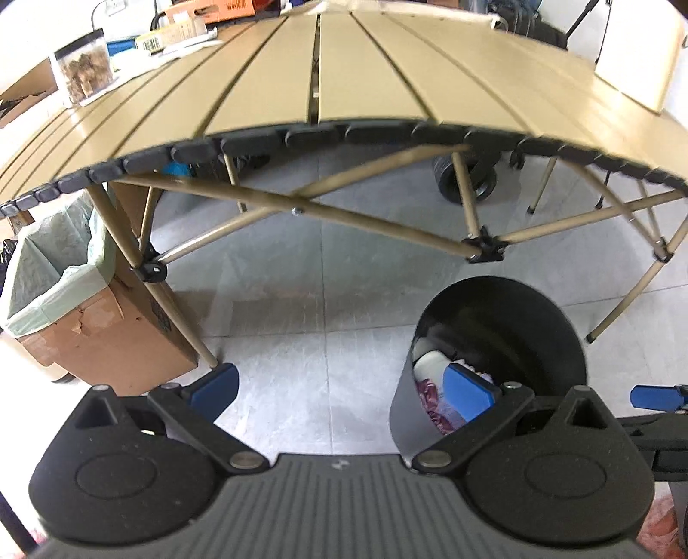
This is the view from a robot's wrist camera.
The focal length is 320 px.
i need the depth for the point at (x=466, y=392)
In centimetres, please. Around 11.1 cm
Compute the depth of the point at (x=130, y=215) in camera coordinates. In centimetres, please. Around 75.5 cm
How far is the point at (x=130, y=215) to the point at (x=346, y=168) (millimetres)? Around 663 mm
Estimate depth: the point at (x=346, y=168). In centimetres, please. Around 94.4 cm
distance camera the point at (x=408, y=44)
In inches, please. Around 10.0 in
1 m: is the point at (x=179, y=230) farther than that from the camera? No
